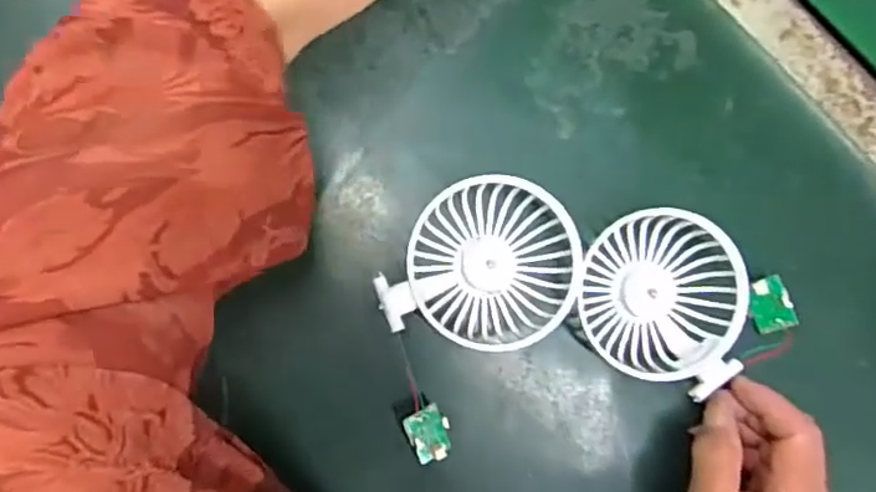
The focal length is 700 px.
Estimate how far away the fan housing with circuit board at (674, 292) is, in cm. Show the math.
Endpoints: (693, 212), (695, 402)
Real span ≈ 10.4 cm
Span in the image = √((695 − 693)² + (402 − 212)²) = 190 px
Distance = focal length × real span / span in the image = 700 × 10.4 / 190 = 38.3 cm
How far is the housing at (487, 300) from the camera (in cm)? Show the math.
Endpoints: (574, 224), (402, 426)
Real span ≈ 14.2 cm
Span in the image = √((574 − 402)² + (426 − 224)²) = 265 px
Distance = focal length × real span / span in the image = 700 × 14.2 / 265 = 37.5 cm
